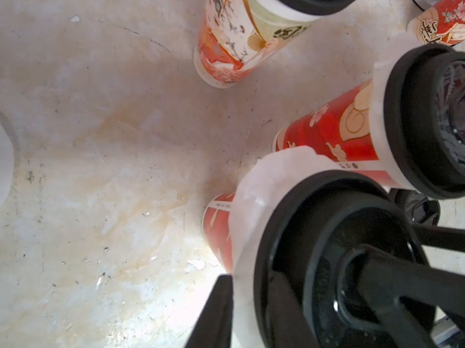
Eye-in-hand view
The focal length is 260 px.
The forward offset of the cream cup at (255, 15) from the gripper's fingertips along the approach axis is 10.5 centimetres.
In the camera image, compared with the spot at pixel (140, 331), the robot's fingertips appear higher.
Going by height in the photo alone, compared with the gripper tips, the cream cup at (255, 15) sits higher.
